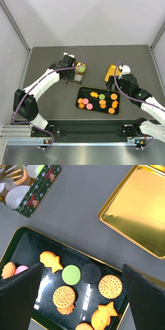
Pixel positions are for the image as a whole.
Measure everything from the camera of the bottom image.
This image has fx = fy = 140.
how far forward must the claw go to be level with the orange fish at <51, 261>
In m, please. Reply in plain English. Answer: 0.095 m or so.
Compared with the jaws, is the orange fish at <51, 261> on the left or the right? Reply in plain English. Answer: Left, that's it.
